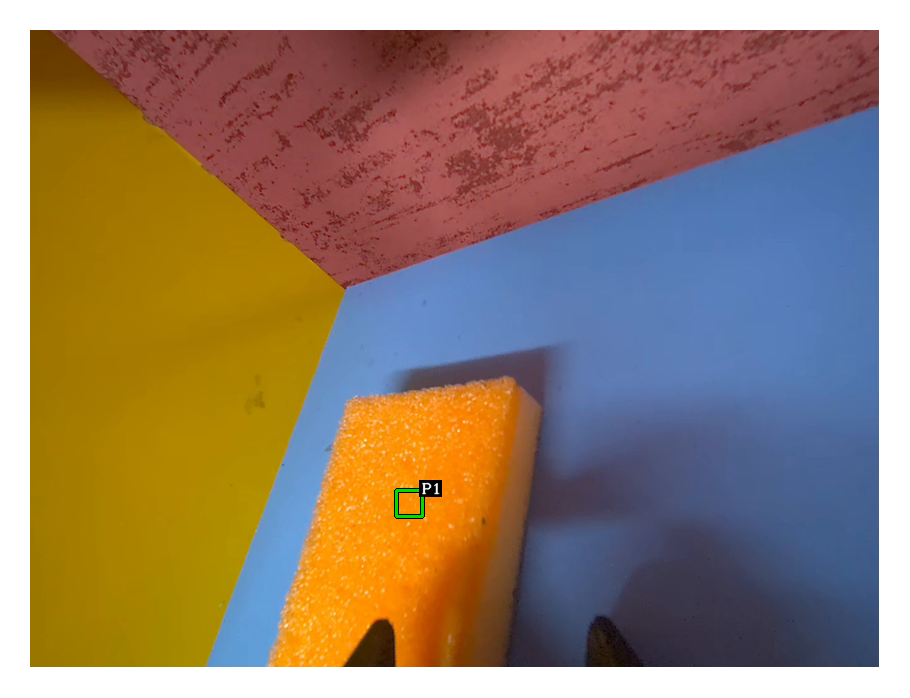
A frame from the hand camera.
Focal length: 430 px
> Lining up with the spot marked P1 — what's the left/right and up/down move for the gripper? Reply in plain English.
Needs 0.7 inches left and 0.3 inches up to point at the spot marked P1.
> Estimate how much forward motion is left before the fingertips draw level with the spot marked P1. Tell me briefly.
I'd say 1.4 inches.
